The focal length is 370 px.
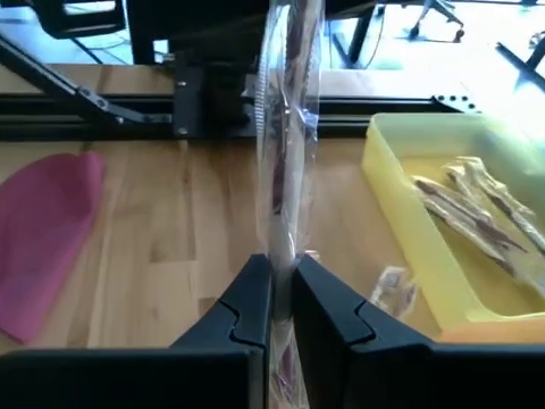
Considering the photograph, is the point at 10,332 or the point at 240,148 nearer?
the point at 10,332

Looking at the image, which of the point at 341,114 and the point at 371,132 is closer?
the point at 371,132

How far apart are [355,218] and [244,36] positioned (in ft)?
0.734

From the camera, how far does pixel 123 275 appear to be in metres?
0.322

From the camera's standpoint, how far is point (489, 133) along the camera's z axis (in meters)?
0.496

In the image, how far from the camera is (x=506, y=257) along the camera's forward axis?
15.01 inches

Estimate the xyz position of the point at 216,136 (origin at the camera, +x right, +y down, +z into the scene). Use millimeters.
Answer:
(-70, -83, 451)

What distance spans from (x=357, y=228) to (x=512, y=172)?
0.222 metres

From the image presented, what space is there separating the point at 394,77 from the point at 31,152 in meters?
0.551

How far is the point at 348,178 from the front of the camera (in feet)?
1.481

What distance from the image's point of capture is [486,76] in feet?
8.643

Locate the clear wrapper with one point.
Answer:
(287, 148)

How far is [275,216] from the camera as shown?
9.8 centimetres

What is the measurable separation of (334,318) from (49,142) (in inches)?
18.07

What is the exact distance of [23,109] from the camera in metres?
0.427

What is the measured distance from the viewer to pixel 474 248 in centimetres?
39.3

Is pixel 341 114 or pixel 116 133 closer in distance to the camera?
pixel 116 133

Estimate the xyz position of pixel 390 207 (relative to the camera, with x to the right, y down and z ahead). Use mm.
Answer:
(128, 3, 412)
